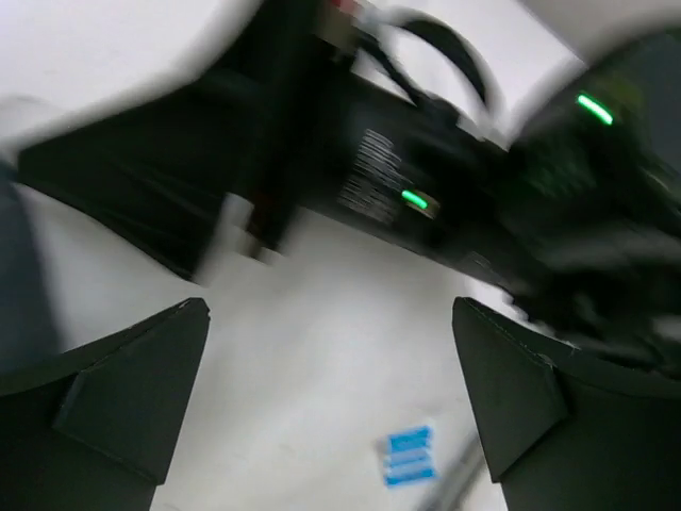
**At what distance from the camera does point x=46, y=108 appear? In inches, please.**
15.0 inches

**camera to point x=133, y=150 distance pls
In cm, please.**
14.4 centimetres

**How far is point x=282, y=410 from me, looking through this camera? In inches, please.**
14.7 inches

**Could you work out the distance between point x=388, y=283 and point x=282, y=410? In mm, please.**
158 millimetres

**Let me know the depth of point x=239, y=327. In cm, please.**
38.1 centimetres

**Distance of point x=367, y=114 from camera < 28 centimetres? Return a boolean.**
true

